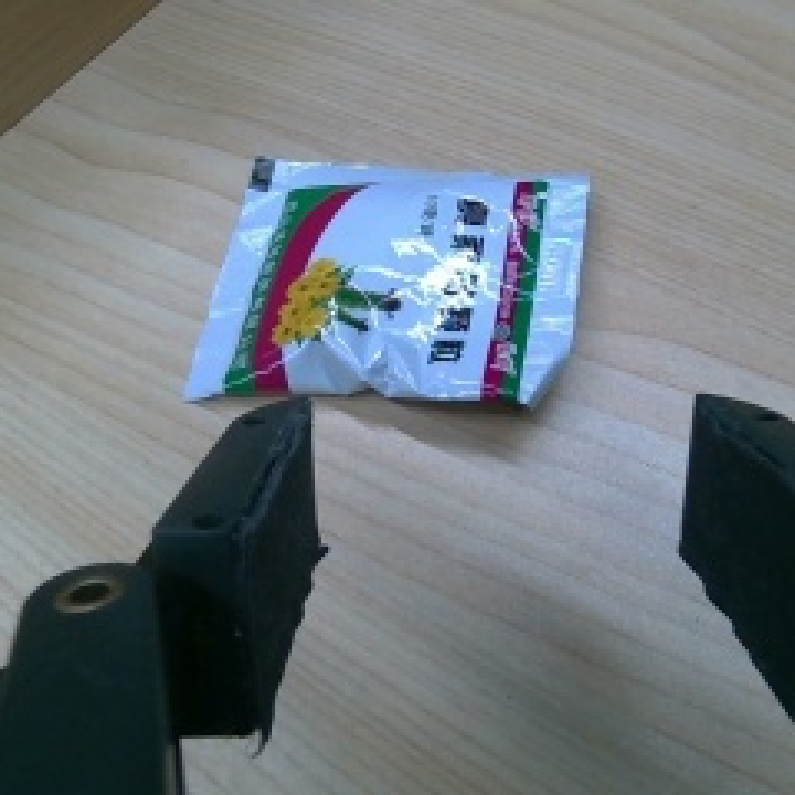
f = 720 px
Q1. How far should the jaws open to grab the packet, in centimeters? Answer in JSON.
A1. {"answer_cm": 8.0}

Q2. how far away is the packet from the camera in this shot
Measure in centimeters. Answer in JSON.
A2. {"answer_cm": 15.4}

